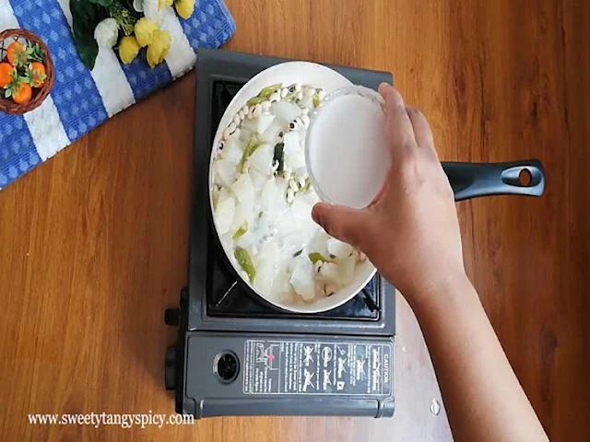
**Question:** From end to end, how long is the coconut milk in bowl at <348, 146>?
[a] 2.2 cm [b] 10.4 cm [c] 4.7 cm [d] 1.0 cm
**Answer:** [b] 10.4 cm

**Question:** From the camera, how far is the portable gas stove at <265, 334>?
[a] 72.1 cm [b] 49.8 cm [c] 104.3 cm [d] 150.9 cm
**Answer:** [c] 104.3 cm

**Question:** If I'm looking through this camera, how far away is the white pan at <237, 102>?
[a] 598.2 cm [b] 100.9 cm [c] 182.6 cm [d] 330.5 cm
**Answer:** [b] 100.9 cm

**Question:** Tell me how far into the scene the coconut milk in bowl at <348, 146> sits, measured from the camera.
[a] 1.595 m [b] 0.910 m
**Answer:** [b] 0.910 m

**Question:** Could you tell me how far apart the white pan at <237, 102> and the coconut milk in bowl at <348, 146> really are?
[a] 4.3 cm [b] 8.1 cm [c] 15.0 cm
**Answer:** [c] 15.0 cm

